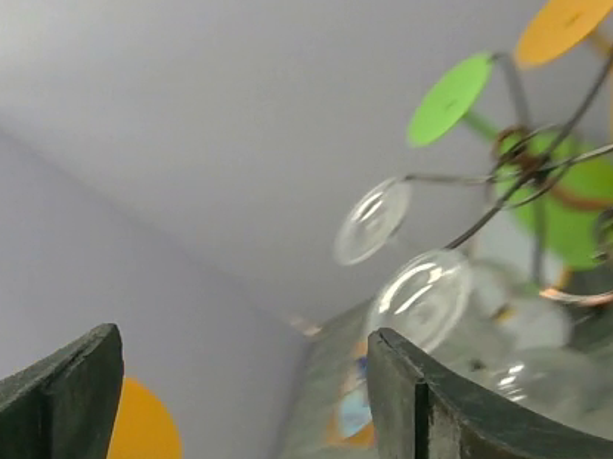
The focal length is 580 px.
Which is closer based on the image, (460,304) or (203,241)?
(460,304)

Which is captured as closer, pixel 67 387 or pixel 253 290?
pixel 67 387

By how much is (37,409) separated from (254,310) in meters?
1.099

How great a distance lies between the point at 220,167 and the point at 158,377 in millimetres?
380

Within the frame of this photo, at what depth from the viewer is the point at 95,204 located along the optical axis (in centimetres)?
106.1

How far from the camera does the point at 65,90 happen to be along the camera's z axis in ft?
2.989

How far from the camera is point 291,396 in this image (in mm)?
1126

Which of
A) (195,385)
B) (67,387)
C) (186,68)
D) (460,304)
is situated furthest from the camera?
(195,385)

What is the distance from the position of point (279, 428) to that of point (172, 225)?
0.440 metres

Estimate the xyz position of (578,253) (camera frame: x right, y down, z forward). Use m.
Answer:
(0.195, 0.018, 0.430)

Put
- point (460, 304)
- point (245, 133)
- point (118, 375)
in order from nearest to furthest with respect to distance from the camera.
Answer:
point (118, 375)
point (460, 304)
point (245, 133)

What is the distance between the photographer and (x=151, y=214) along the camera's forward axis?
1.085 metres

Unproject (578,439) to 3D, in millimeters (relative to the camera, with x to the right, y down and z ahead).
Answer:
(35, 27, 75)

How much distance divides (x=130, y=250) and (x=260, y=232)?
0.248m

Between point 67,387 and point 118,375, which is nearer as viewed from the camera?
point 67,387

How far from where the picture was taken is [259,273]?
114.0 cm

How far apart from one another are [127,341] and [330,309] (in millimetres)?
404

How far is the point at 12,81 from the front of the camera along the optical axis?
3.024 feet

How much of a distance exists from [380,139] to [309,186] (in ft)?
0.499

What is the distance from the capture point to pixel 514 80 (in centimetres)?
72.9

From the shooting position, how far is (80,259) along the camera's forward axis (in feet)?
3.271

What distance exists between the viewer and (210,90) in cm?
84.6

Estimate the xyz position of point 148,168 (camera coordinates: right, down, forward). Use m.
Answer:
(-0.274, -0.104, 0.997)
